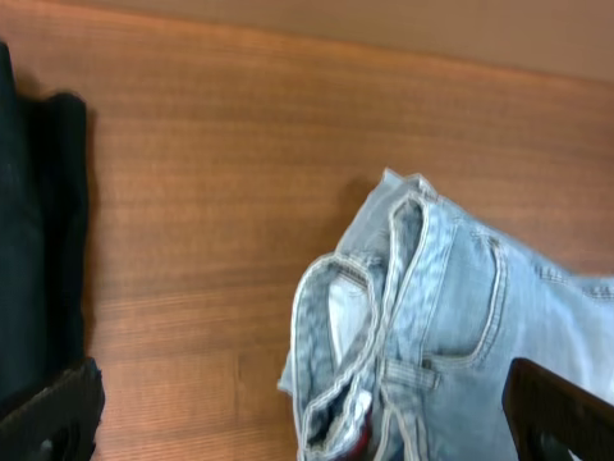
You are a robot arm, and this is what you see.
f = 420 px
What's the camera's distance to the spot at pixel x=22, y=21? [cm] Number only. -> 32
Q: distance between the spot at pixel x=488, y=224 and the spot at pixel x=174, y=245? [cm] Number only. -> 28
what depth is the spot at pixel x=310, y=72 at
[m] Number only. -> 0.38
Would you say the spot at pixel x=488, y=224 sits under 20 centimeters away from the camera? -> No
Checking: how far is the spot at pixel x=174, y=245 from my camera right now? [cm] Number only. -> 30
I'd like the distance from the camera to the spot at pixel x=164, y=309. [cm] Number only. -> 29
